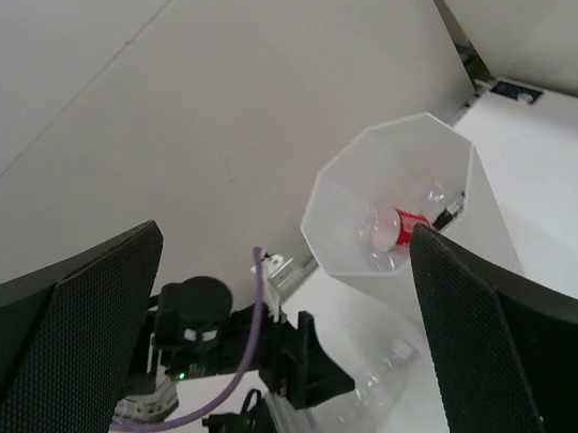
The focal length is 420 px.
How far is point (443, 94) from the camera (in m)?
0.905
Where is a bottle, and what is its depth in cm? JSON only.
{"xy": [360, 411], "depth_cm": 63.8}
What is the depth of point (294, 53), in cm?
72.5
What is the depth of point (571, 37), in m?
0.616
